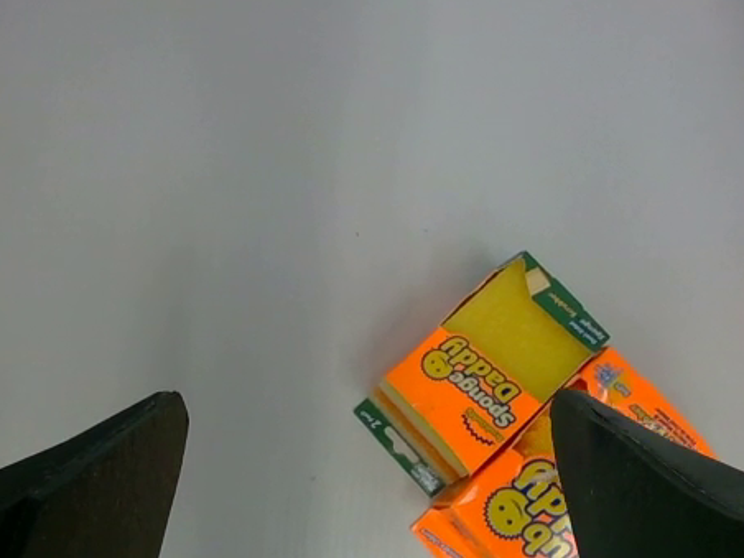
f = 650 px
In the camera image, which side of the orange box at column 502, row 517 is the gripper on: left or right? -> Left.
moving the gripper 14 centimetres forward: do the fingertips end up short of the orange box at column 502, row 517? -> Nope.
